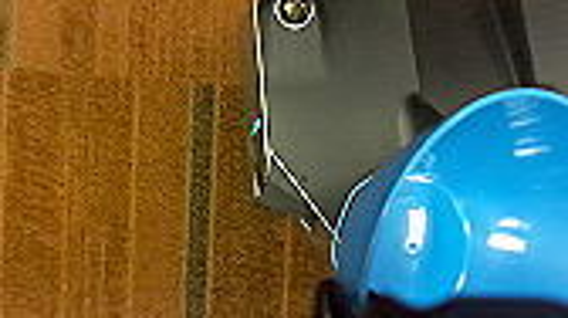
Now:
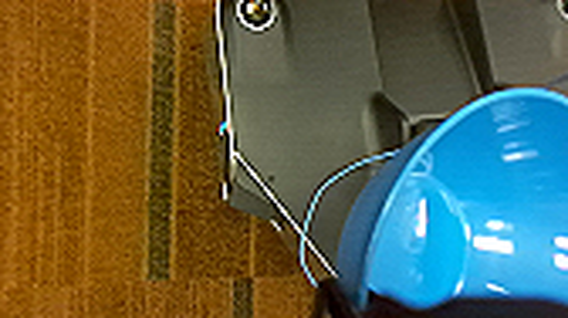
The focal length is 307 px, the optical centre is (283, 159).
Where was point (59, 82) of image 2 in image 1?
[105, 167]
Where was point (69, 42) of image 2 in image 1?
[114, 128]
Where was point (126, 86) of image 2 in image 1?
[167, 169]
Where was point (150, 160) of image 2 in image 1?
[188, 240]
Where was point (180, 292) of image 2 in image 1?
out of view
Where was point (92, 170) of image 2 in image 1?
[134, 250]
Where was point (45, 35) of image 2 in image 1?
[93, 122]
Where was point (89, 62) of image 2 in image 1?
[133, 147]
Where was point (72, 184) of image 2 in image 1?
[116, 263]
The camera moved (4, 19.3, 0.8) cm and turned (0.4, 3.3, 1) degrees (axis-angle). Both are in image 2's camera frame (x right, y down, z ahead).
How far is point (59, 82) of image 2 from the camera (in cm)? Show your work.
Match in image 1: (105, 167)
Lens distortion: small
With the camera's turn undone = (105, 167) rotated by (-0.4, -3.3, -1) degrees = (81, 173)
Parallax in y = 173 − 82 = 91 px
Pixels from centre = 173 − 159 = 14 px
Depth = (focal length × move down − pixels from centre × move ahead) ÷ parallax = (307 × 19.3 − 14 × 0.8) ÷ 91 = (5925.1 − 11.2) ÷ 91 = 5913.9 ÷ 91 = 65.0 cm
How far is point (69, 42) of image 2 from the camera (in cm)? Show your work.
Match in image 1: (114, 128)
Lens distortion: small
With the camera's turn undone = (114, 128) rotated by (-0.4, -3.3, -1) degrees = (90, 132)
Parallax in y = 132 − 42 = 90 px
Pixels from centre = 132 − 159 = -27 px
Depth = (focal length × move down − pixels from centre × move ahead) ÷ parallax = (307 × 19.3 − (-27) × 0.8) ÷ 90 = (5925.1 − (-21.6)) ÷ 90 = 5946.7 ÷ 90 = 66.1 cm
